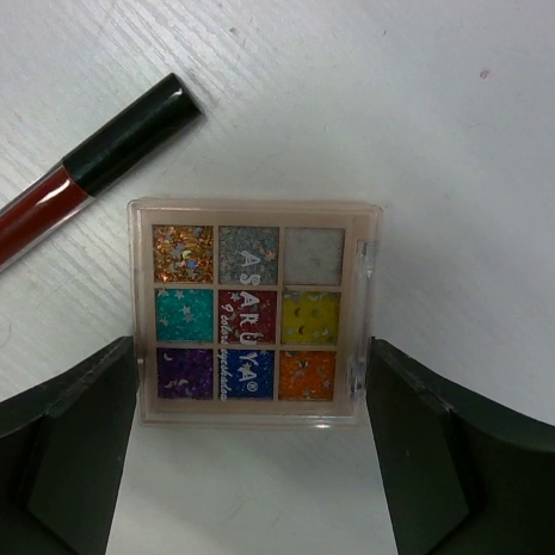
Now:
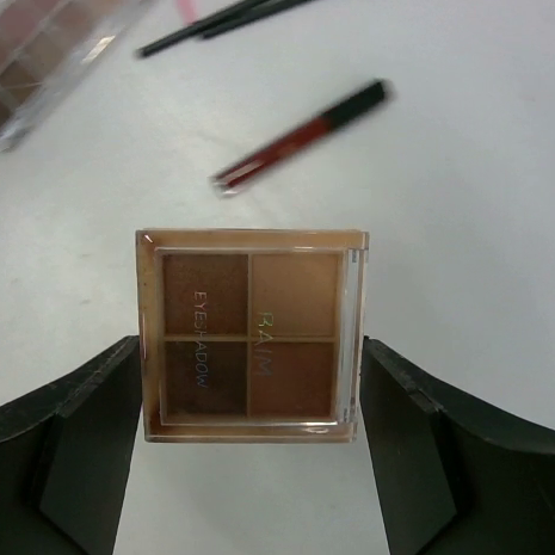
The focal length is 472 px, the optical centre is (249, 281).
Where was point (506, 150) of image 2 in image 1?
[438, 182]
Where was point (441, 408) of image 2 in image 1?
on the gripper
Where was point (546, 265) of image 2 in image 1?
[513, 371]
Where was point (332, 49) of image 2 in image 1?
[74, 20]
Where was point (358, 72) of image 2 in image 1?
[133, 60]
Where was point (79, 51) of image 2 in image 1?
out of view
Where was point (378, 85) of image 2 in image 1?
[166, 89]
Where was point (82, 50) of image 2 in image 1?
out of view
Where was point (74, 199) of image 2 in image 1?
out of view
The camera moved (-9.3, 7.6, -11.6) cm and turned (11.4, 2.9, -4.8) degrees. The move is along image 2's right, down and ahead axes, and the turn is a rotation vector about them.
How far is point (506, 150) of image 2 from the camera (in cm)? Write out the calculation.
Same point in image 1: (438, 182)
Lens distortion: small
Without the rotation = (438, 182) rotated by (-11.4, -2.9, 4.8) degrees = (411, 293)
Parallax in y = 293 - 150 = 143 px
Pixels from centre = 293 - 281 = 12 px
Depth = (focal length * move down - pixels from centre * move ahead) / parallax = (472 * 7.6 - 12 * (-11.6)) / 143 = (3587.2 - (-139.2)) / 143 = 3726.4 / 143 = 26.1 cm
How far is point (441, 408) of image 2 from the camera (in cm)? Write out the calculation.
Same point in image 1: it moves with the camera, so can't triangulate
Estimated depth: about 8.6 cm
